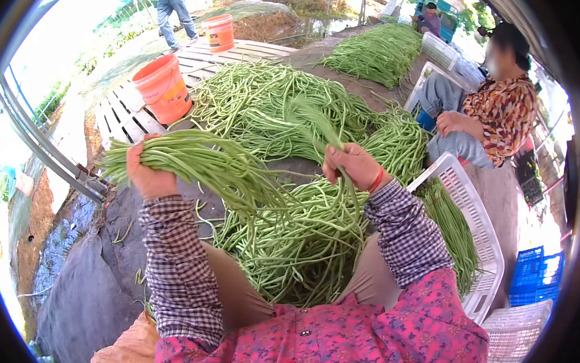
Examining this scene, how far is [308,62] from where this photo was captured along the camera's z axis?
52.73 inches

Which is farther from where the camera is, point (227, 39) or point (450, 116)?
point (227, 39)

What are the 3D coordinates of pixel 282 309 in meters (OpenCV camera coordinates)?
(-0.013, 0.286, 0.373)

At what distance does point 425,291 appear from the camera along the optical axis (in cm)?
19.7

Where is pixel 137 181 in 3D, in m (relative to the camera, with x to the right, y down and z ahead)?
(-0.220, 0.000, 0.220)

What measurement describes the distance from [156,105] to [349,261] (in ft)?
4.04

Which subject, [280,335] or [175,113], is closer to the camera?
[280,335]

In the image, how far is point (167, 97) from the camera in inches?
35.51

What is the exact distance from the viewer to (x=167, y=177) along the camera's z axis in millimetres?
252

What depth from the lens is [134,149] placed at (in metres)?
0.22

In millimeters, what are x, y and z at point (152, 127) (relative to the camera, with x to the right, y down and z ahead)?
(-917, -368, 1043)

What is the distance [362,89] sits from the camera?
1197mm

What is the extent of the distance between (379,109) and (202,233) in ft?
4.03

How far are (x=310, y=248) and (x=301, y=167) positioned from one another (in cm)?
39.7

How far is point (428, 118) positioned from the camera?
914mm

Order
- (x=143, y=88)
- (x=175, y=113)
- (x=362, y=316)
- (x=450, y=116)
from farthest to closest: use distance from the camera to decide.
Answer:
(x=175, y=113) > (x=143, y=88) > (x=450, y=116) > (x=362, y=316)

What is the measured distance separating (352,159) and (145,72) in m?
1.32

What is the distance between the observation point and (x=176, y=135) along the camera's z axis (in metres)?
0.28

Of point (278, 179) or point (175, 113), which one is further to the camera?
point (175, 113)

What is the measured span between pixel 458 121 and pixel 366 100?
2.404ft

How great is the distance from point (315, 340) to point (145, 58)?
358.8cm

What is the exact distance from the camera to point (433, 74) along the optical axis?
713mm

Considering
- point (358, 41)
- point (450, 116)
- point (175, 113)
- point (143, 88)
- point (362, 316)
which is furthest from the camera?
point (358, 41)
